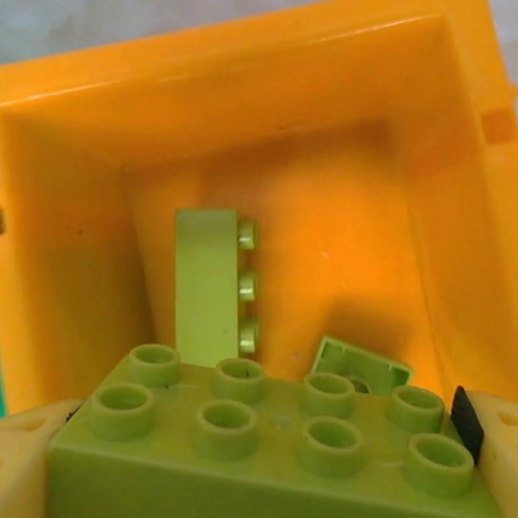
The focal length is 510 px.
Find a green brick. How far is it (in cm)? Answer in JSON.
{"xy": [178, 450], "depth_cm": 6.6}
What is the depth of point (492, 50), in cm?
10.6
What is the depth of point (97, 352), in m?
0.140
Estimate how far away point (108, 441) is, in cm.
6.7
